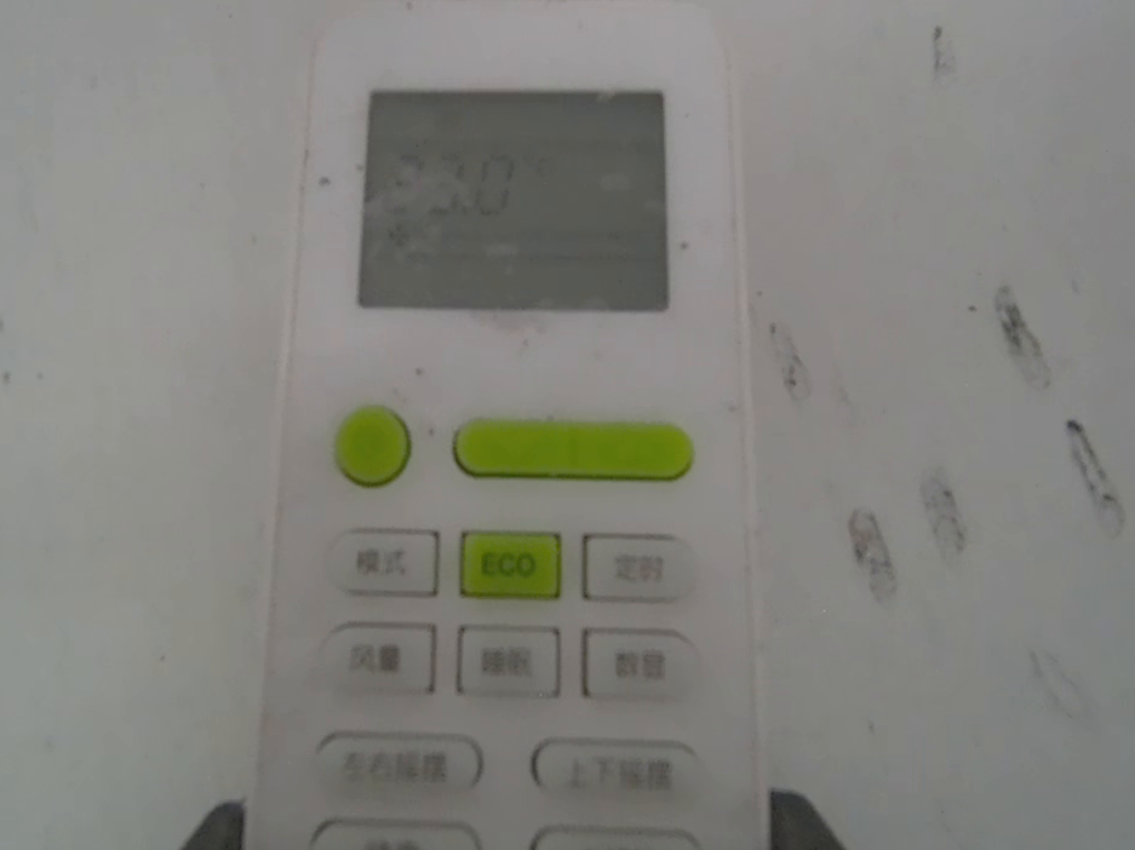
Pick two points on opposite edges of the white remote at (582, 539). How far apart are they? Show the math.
True size ≈ 5.3 cm
Edges: (268, 539), (758, 539)
Apparent size = 758 − 268 = 490 px
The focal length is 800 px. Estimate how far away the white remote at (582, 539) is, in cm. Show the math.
Depth = focal length × true size / apparent size = 800 × 5.3 / 490 = 8.7 cm
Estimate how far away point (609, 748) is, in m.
0.083
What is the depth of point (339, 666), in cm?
8.5
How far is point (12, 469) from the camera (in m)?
0.110
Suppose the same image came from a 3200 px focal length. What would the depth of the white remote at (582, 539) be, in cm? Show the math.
Depth = focal length × true size / apparent size = 3200 × 5.3 / 490 = 34.6 cm
